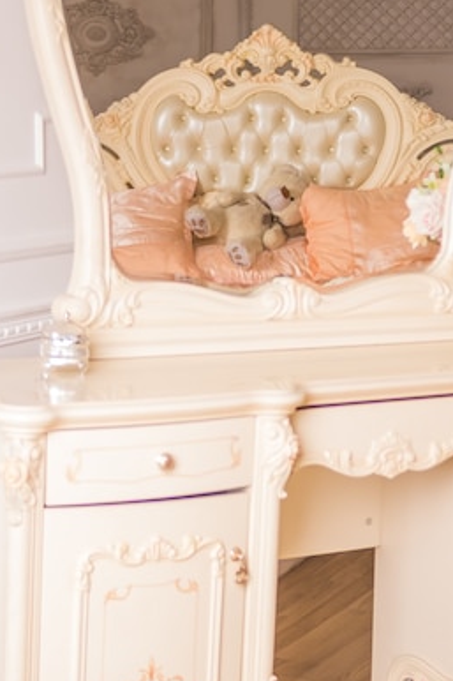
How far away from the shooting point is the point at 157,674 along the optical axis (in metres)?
2.79

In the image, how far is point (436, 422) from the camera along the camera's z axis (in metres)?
3.05

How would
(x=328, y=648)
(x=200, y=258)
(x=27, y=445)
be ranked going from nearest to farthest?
1. (x=27, y=445)
2. (x=200, y=258)
3. (x=328, y=648)

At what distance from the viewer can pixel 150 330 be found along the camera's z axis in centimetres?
307

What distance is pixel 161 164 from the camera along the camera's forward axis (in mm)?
3128

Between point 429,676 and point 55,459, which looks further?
point 429,676

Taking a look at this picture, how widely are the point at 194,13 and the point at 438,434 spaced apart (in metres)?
0.91

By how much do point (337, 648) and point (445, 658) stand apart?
1.47 feet

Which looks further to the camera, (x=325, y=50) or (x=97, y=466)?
(x=325, y=50)

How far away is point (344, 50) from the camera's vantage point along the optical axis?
3.28 m

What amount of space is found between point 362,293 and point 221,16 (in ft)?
2.03

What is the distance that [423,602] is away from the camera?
3444 mm

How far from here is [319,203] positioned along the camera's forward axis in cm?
326

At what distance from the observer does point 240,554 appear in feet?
9.33

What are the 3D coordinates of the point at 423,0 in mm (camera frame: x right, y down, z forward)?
(411, -706, 3408)

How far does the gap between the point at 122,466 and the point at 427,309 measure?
937 mm

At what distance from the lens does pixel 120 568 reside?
2726 mm

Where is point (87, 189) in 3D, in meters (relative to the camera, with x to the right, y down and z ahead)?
(-0.26, -0.28, 3.02)

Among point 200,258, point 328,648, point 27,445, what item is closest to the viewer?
point 27,445

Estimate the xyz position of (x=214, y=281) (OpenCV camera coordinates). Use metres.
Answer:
(-0.02, -0.11, 3.16)

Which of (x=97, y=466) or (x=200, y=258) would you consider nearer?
(x=97, y=466)

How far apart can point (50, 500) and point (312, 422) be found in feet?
1.67

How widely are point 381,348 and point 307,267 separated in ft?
0.72
